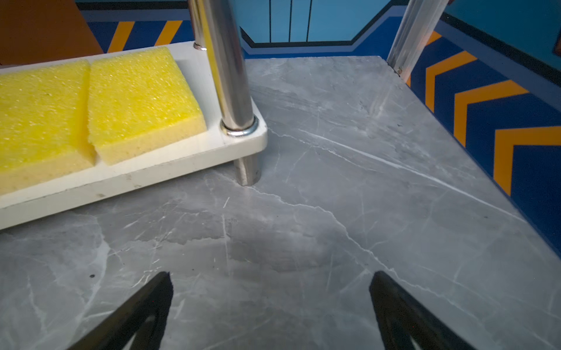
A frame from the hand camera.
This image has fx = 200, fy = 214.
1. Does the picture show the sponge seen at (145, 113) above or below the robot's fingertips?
above
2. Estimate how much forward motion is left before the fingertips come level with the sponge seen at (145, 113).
7.5cm
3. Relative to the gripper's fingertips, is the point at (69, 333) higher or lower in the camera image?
lower
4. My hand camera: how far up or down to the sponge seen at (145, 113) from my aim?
up: 5.9cm
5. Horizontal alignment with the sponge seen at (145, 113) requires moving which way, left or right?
left
